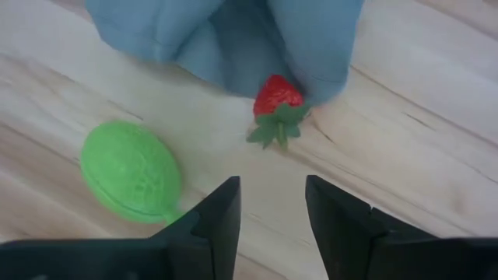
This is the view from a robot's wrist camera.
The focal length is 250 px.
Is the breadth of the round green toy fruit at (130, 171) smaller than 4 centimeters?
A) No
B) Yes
A

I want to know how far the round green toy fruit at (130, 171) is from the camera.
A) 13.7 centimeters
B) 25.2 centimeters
A

